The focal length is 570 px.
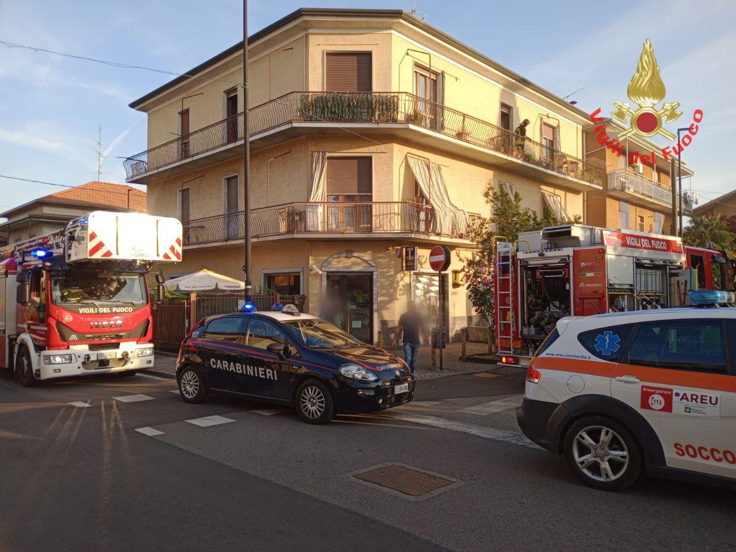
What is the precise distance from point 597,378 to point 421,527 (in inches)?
82.0

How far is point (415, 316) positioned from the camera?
12156 mm

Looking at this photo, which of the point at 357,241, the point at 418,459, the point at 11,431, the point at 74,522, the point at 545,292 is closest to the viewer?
the point at 74,522

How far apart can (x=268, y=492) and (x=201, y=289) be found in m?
12.3

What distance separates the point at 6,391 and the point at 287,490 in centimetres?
842

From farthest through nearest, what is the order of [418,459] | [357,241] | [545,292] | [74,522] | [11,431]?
1. [357,241]
2. [545,292]
3. [11,431]
4. [418,459]
5. [74,522]

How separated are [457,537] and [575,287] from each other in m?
6.90

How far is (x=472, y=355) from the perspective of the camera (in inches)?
642

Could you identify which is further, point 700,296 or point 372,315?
point 372,315

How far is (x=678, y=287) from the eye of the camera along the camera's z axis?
11961 millimetres

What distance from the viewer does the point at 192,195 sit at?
23469 mm

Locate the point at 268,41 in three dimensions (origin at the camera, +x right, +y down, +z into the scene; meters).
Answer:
(-3.40, -8.05, 19.41)

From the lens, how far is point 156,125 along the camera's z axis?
25469mm

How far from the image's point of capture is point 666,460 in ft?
15.1

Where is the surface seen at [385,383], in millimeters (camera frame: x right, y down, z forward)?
(237, 1456, 7648)

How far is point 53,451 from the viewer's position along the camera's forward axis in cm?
634

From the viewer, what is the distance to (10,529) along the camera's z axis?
4.21 meters

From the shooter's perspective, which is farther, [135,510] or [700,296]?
[700,296]

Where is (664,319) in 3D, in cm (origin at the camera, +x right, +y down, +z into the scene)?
(257, 38, 492)

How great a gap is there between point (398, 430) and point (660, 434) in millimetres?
3488

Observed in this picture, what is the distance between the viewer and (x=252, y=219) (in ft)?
65.7

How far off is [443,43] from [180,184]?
1238cm

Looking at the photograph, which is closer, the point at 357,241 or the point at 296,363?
the point at 296,363
